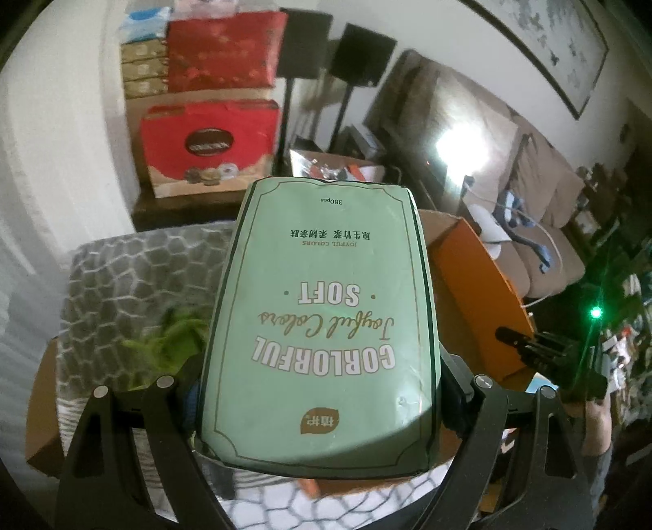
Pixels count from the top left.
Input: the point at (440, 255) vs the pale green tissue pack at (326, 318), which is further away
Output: I think the point at (440, 255).
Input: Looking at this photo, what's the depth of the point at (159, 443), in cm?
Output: Roughly 4.2 centimetres.
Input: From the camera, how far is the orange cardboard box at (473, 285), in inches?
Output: I'd estimate 12.5 inches.
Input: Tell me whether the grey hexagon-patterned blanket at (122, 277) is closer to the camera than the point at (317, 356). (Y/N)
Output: N
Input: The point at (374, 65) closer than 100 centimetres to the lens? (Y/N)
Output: Y
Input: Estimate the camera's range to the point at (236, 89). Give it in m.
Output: Looks like 0.481 metres.
